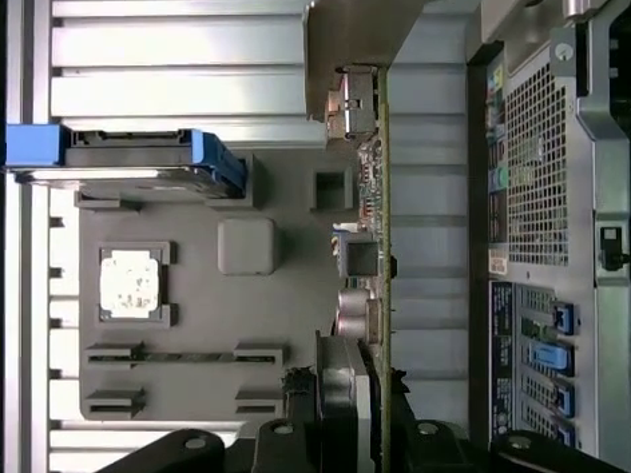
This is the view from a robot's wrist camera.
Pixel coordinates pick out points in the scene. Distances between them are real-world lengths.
pixel (409, 62) distance from pixel (445, 404): 26.6 cm
Distance (pixel (54, 242), pixel (54, 357)): 9.1 cm
pixel (445, 404) camera distance: 40.4 cm
3D distance between pixel (34, 271) and pixel (142, 22): 21.6 cm
depth reading for pixel (34, 271): 41.3 cm
sensor-to-pixel (142, 22) distance: 41.7 cm
range to pixel (54, 242): 41.5 cm
